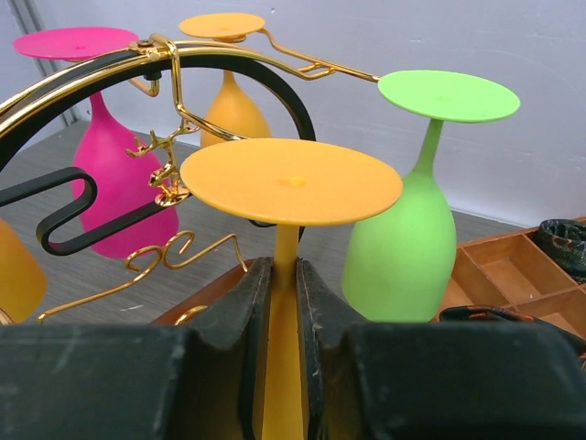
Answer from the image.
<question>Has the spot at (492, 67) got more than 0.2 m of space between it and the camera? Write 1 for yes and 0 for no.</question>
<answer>1</answer>
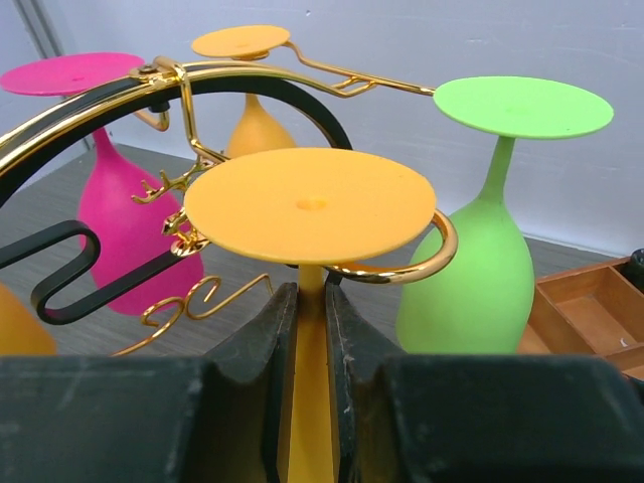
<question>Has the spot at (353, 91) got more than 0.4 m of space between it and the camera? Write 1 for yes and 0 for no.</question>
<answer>0</answer>
